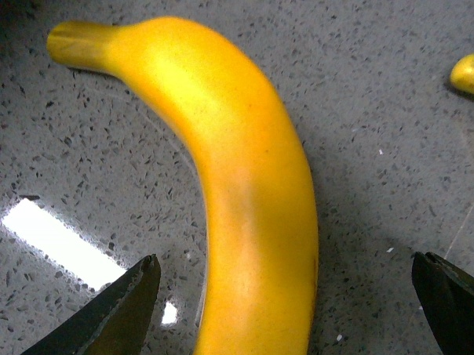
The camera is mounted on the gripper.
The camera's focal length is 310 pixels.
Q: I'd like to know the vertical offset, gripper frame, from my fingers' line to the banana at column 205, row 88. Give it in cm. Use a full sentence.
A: From the hand camera's perspective, the banana at column 205, row 88 is offset from the gripper centerline by 4.9 centimeters up.
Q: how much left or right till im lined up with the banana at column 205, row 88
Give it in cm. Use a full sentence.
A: Relative to the jaws, the side-to-side position of the banana at column 205, row 88 is 2.2 centimeters left.
